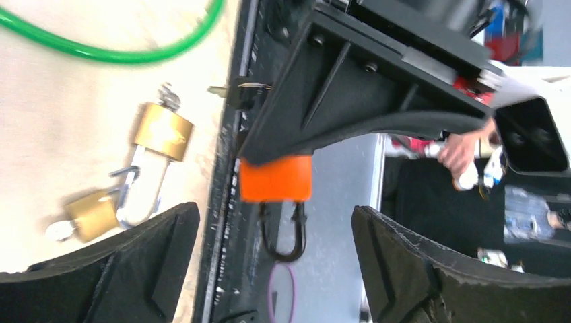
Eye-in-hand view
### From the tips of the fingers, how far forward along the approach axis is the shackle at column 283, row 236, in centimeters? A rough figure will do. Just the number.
15

